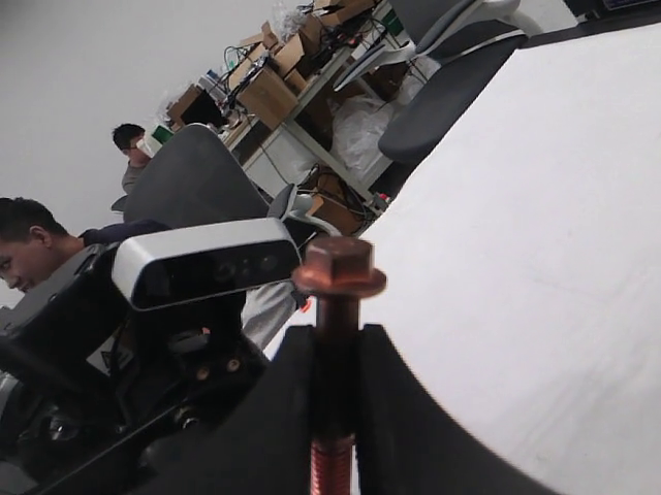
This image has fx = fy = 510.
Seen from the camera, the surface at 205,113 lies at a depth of 3.16 m.
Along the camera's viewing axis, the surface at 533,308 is 0.37 m out.
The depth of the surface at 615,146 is 0.41 m.
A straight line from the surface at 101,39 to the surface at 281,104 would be 1.73 m long.
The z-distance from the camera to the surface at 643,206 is 0.35 m.
